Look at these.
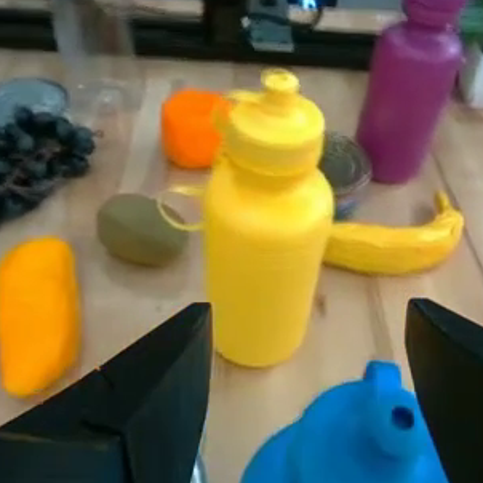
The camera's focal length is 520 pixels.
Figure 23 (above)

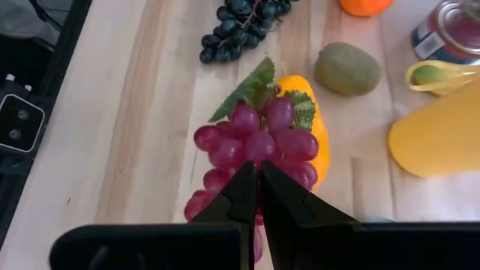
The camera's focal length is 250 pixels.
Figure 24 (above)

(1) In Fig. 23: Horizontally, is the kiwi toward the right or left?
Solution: left
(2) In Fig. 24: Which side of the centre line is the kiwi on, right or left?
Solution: right
